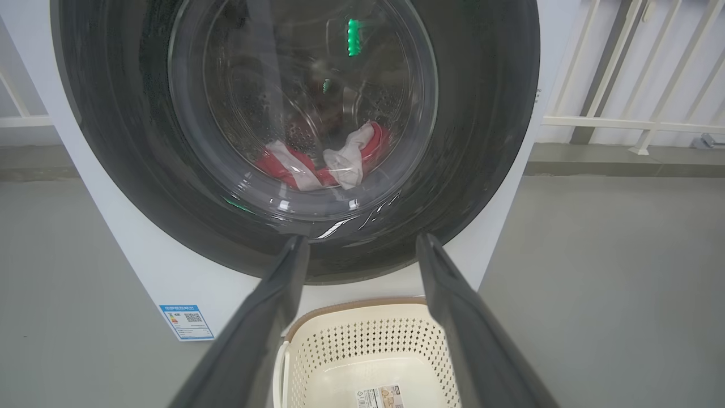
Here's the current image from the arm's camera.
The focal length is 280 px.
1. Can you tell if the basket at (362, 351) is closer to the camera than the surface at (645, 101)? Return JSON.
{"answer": true}
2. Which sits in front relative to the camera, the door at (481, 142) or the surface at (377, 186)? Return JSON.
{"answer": "door at (481, 142)"}
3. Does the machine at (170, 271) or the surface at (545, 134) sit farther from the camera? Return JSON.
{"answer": "surface at (545, 134)"}
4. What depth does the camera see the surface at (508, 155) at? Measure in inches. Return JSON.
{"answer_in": 12.4}
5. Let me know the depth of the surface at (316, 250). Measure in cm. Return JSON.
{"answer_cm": 38.0}
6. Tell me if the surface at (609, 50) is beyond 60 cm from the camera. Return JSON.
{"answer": true}
